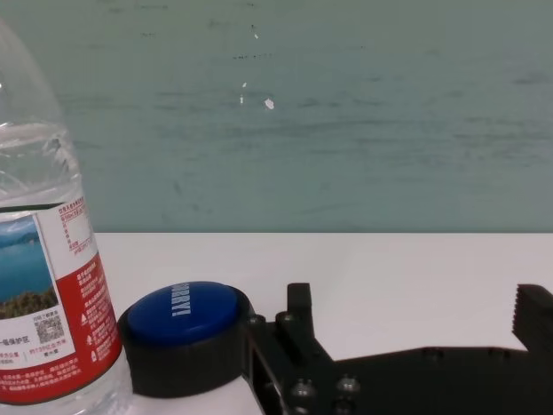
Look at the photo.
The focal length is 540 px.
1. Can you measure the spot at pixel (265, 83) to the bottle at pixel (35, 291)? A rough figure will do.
31 cm
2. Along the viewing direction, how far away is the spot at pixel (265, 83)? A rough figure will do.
48 cm
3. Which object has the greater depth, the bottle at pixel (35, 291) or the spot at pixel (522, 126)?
the spot at pixel (522, 126)
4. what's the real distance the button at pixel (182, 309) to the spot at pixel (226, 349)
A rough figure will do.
3 cm
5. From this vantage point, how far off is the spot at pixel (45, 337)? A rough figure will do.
23 cm
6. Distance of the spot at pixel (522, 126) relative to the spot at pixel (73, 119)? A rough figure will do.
42 cm
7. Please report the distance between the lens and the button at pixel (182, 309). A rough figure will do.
30 cm
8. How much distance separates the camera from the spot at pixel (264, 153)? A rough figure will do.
50 cm
